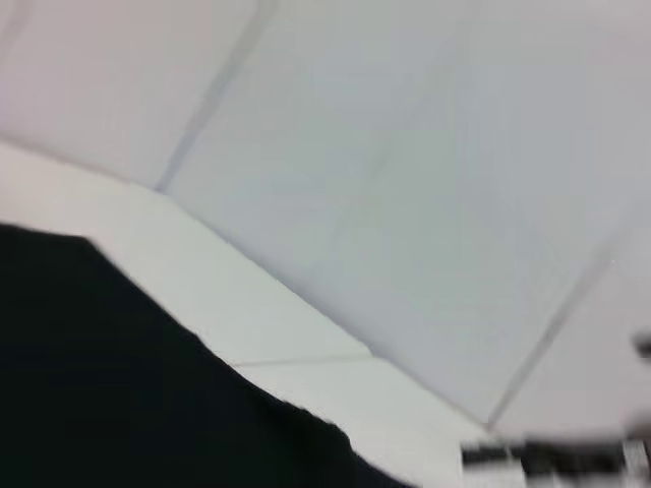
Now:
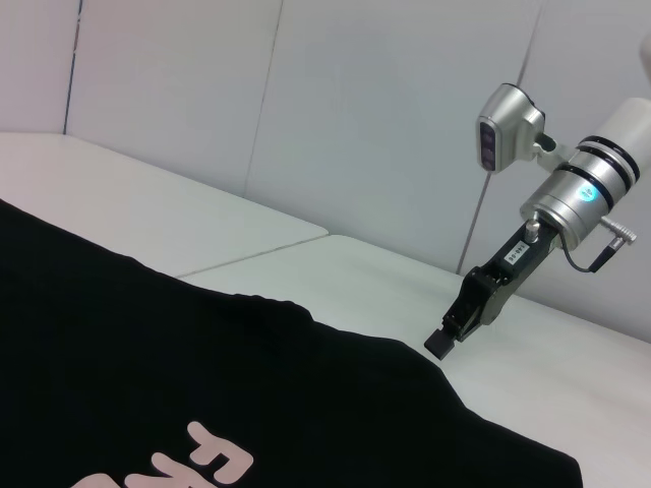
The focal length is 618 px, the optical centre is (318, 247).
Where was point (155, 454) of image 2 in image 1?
out of view
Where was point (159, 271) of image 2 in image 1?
[218, 356]
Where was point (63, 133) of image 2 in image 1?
[158, 190]
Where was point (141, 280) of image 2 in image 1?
[204, 361]
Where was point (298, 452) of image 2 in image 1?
out of view
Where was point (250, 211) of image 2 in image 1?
[305, 314]
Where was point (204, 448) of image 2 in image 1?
out of view
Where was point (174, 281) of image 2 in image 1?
[231, 370]
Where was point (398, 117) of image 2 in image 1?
[468, 269]
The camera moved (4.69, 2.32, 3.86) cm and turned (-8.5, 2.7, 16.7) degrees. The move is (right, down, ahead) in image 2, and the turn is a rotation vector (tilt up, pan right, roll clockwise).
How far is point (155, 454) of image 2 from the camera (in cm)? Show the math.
Same point in image 1: out of view, so can't triangulate
Depth by eye ≈ 34.9 cm
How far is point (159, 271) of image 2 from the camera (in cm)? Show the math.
Same point in image 1: (218, 356)
Lens distortion: small
Corrected for the turn = (218, 356) rotated by (8.5, -2.7, -16.7) degrees = (212, 293)
Shift in x = 212 - 159 = 53 px
Pixels from centre = 212 - 318 = -106 px
Depth = (focal length · move right - pixels from centre · move ahead) / shift = (618 · 4.69 - (-106) · 3.86) / 53 = (2898.42 - (-409.16)) / 53 = 3307.58 / 53 = 62.4 cm
